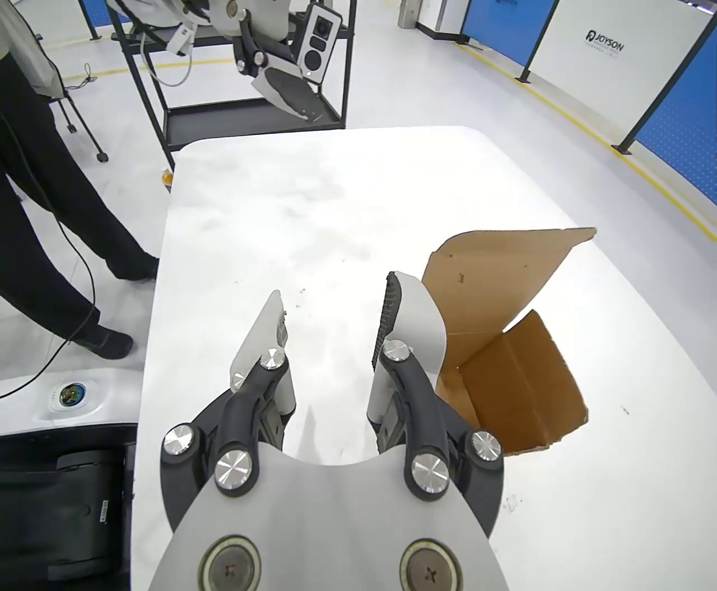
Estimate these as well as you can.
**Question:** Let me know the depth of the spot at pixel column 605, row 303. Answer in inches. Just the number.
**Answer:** 12.2

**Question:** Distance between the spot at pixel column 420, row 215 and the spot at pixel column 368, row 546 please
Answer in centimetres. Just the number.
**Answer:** 38.3

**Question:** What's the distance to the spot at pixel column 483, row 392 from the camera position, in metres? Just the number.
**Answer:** 0.228

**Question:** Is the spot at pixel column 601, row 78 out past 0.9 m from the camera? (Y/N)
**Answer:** Y

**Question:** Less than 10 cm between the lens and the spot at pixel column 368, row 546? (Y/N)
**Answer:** Y

